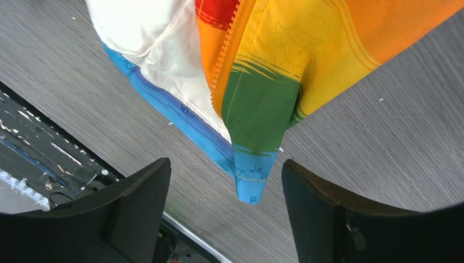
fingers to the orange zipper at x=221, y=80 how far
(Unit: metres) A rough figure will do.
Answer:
0.05 metres
